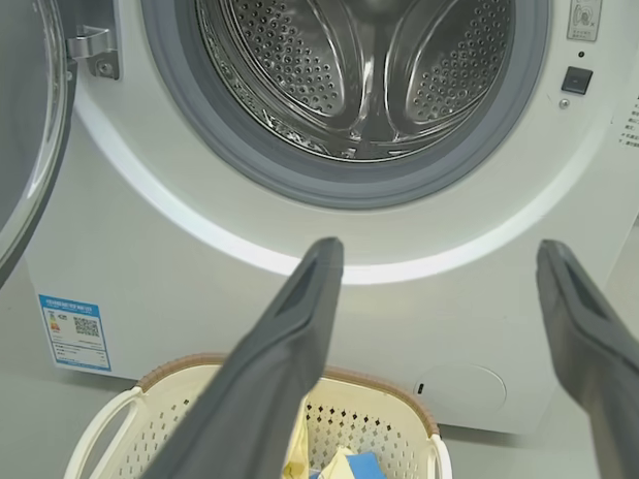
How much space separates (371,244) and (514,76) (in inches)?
8.65

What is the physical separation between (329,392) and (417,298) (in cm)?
13.2

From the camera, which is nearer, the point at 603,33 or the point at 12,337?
the point at 603,33

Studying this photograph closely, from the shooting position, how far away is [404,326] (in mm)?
555

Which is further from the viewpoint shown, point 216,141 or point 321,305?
point 216,141

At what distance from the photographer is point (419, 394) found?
2.010ft

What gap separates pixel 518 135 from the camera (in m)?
0.429

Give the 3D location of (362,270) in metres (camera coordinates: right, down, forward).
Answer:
(0.046, 0.034, 0.536)

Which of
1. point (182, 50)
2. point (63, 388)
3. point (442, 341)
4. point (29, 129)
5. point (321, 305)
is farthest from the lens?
point (63, 388)

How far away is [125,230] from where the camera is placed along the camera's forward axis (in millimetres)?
545

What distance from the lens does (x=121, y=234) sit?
549 millimetres

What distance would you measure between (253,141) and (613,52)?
1.090 ft

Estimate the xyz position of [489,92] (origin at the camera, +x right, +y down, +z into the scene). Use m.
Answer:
(0.151, -0.131, 0.430)

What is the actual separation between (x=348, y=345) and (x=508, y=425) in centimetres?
23.4

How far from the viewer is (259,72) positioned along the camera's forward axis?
50.5 cm

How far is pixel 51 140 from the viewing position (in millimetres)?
340

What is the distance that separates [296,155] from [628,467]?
0.463 meters

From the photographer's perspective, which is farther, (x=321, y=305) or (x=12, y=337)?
(x=12, y=337)

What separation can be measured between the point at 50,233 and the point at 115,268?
6.9cm

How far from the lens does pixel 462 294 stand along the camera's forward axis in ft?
1.697

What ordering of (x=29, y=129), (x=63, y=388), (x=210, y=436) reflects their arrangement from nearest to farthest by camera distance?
(x=210, y=436)
(x=29, y=129)
(x=63, y=388)

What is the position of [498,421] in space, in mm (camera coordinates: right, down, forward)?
(219, 227, 620)

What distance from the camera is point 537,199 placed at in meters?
0.451
